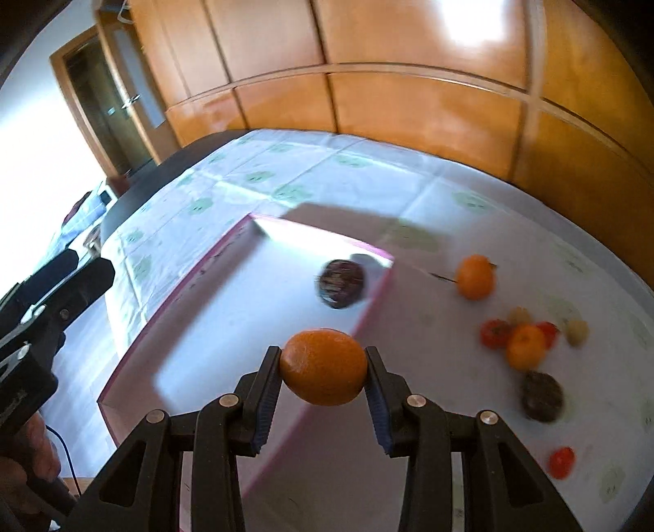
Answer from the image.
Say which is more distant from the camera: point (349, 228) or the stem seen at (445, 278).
Of the pair point (349, 228) and the stem seen at (445, 278), the one farther out is point (349, 228).

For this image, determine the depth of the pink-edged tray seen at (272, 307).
The pink-edged tray seen at (272, 307) is at a depth of 23.7 cm.

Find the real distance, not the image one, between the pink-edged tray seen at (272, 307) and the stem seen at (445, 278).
The segment joining the pink-edged tray seen at (272, 307) and the stem seen at (445, 278) has a length of 17.0 cm.

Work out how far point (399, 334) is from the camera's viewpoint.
The depth of point (399, 334) is 20.3 cm.

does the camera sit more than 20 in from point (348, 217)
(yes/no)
no

